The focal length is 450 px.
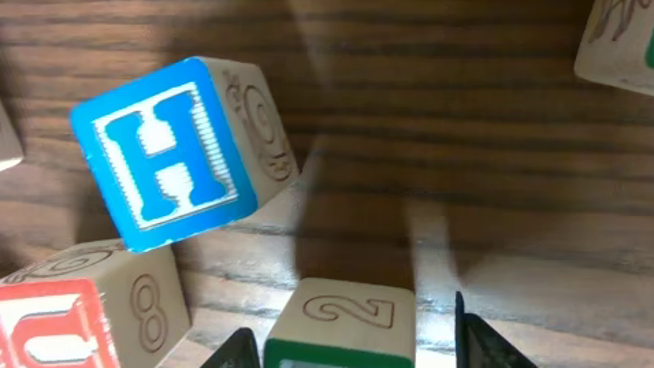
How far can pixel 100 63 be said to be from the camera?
0.117 meters

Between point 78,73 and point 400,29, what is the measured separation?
3.27 inches

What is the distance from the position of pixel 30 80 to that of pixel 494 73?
0.389 ft

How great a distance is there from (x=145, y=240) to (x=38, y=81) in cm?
6.4

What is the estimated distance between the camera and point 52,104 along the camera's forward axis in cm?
12.2

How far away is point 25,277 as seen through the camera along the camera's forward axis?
0.102 m

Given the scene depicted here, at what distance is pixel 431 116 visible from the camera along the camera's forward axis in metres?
0.104

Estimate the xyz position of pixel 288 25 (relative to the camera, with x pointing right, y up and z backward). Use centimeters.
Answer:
(-0.9, 3.7, -10.6)

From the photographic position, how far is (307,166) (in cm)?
11.2

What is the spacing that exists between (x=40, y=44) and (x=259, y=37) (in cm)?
5.9

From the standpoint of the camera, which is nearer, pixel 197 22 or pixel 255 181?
pixel 255 181

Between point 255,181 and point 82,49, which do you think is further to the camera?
point 82,49

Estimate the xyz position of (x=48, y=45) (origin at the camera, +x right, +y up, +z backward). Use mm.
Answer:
(-72, 36, -119)

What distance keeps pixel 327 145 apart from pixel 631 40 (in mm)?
65

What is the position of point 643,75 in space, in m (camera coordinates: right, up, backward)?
(0.052, 0.018, -0.071)

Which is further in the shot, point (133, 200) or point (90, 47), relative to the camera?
point (90, 47)

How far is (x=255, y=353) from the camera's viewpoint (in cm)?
9.2

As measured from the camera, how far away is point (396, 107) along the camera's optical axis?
105 mm

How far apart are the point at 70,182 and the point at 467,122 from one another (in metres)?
0.107

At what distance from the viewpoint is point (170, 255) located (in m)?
0.121

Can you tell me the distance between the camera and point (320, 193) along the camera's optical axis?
11.2cm
